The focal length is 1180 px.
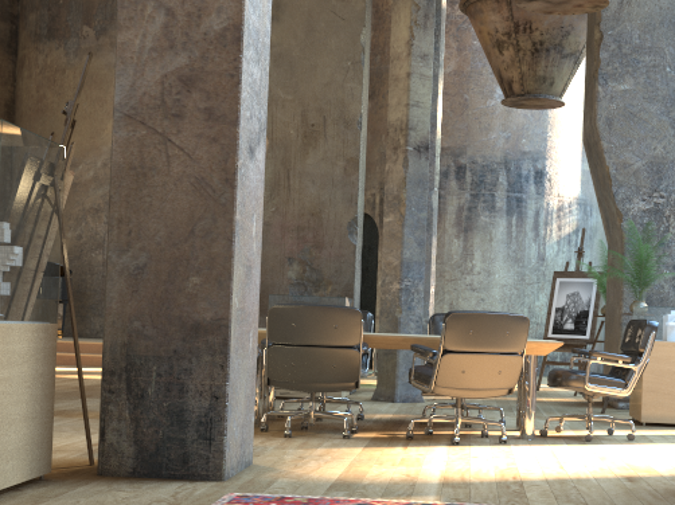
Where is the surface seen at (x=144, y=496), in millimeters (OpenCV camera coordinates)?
(-825, 1050, 5105)

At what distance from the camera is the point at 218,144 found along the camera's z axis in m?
5.73

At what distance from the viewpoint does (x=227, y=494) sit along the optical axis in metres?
5.15

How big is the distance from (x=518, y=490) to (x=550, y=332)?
30.8 feet

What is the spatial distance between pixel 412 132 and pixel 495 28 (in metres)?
3.52

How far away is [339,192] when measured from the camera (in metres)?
12.7

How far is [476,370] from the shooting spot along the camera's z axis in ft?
25.3

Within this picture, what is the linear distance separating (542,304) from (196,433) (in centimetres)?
1403

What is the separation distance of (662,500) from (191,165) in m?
2.74

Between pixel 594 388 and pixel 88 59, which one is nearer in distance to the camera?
pixel 88 59

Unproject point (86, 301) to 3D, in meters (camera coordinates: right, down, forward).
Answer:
(-4.07, 0.81, 19.63)

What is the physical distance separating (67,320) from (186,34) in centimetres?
1457

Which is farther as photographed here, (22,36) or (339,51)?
(22,36)

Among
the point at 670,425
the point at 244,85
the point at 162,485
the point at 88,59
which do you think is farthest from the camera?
the point at 670,425

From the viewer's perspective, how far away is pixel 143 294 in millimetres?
5731

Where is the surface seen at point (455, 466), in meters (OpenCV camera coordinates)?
(0.65, 1.19, 6.50)

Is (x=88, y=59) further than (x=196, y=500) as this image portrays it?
Yes

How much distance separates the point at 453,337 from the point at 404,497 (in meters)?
2.42

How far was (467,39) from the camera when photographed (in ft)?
62.8

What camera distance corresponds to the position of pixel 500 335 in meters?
7.69

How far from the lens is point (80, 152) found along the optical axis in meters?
19.8

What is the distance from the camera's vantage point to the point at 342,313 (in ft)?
25.3

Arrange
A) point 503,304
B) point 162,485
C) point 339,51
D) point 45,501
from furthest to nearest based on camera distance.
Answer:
point 503,304, point 339,51, point 162,485, point 45,501
